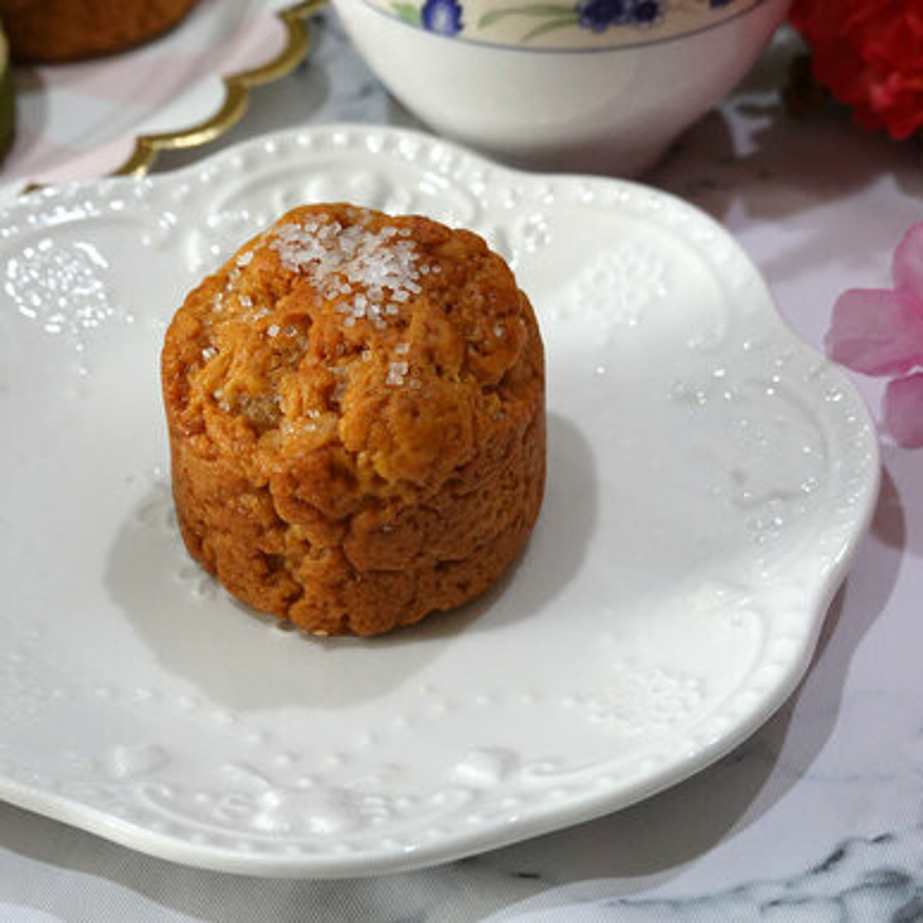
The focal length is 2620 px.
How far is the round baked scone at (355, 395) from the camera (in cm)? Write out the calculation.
Edge pixels: (352, 204), (355, 638)
Real size ≈ 8.1 cm
Apparent size = √((355 - 352)² + (638 - 204)²) = 434 px
Depth = focal length · real size / apparent size = 2620 · 8.1 / 434 = 48.9 cm
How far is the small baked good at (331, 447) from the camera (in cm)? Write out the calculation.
Edge pixels: (352, 204), (352, 636)
Real size ≈ 8.0 cm
Apparent size = 636 - 204 = 432 px
Depth = focal length · real size / apparent size = 2620 · 8.0 / 432 = 48.5 cm
